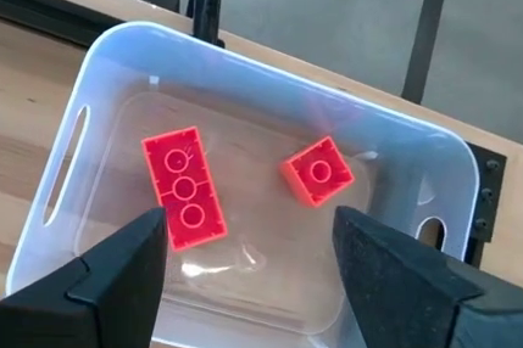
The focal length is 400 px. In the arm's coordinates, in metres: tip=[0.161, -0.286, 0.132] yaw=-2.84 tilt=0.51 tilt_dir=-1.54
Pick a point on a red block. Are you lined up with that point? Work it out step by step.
Red block: at (183, 185)
Spot straight below the gripper: (205, 214)
Gap right in the picture ~ -0.012 m
Gap up in the picture ~ 0.015 m
Picture right, in the arm's axes = (cos(yaw), sin(yaw)) = (cos(-2.84), sin(-2.84)) = (-0.955, -0.297)
Picture up, in the arm's axes = (-sin(yaw), cos(yaw)) = (0.297, -0.955)
Move = gap right * picture right + gap up * picture up = -0.012 * (-0.955, -0.297) + 0.015 * (0.297, -0.955) = (0.016, -0.011) m
New position = tip + move = (0.161, -0.286) + (0.016, -0.011) = (0.177, -0.297) m
Length of the move = sqrt(0.016**2 + (-0.011)**2) = 0.019 m
Lined up (within 0.02 m)? 0.019 < 0.02, so yes
